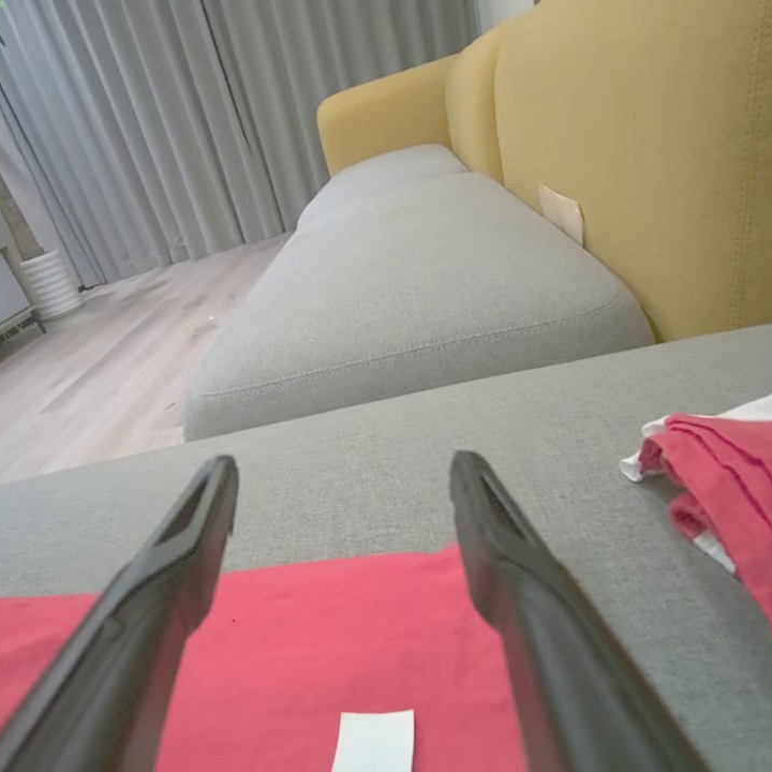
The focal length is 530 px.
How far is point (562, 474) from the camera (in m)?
0.271
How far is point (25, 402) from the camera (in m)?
1.959
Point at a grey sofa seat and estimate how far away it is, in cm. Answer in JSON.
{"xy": [347, 468], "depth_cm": 33.0}
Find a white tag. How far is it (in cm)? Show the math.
Location: (375, 732)
Opposite edges: (338, 740), (412, 740)
Apparent span = 412 − 338 = 74 px
True span ≈ 2.4 cm
Distance = focal length × true span ÷ apparent span = 530 × 2.4 ÷ 74 = 17.2 cm
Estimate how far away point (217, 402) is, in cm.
63.4
